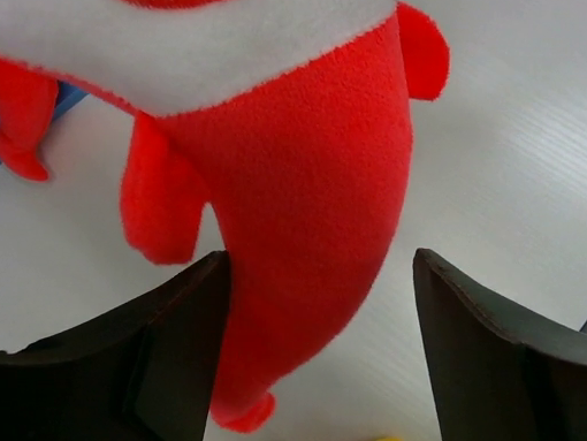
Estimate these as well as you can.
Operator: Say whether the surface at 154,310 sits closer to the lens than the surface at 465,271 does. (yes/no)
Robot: yes
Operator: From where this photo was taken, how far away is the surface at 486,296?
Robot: 9.9 cm
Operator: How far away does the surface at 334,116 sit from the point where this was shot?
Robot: 10.6 cm
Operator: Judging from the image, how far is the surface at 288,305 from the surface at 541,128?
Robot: 26.1 cm
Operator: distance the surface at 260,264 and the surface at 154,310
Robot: 4.0 cm
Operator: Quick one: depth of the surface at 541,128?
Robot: 30.6 cm
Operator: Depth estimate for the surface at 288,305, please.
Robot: 13.6 cm
